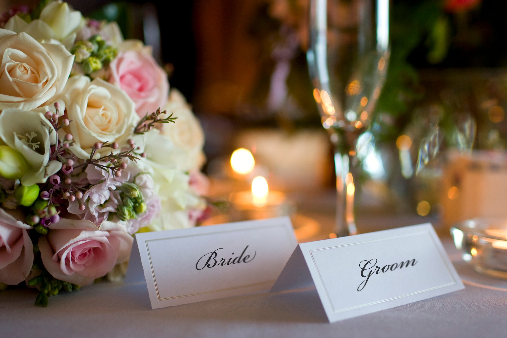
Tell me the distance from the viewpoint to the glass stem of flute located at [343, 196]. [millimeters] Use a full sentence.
The distance between the lens and the glass stem of flute located at [343, 196] is 422 millimeters.
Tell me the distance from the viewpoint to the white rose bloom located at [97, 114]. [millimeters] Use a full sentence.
The distance between the lens and the white rose bloom located at [97, 114] is 313 millimeters.
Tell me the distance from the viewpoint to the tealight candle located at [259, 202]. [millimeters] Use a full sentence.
The distance between the lens and the tealight candle located at [259, 202] is 515 millimeters.
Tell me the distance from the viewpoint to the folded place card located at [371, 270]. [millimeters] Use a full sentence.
The distance between the lens and the folded place card located at [371, 270] is 303 millimeters.
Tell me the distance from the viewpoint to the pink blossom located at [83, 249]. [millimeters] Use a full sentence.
The distance between the lens and the pink blossom located at [83, 249] is 310 millimeters.
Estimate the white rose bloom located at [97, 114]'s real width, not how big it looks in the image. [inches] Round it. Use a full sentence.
From the image, the width of the white rose bloom located at [97, 114] is estimated at 2 inches.
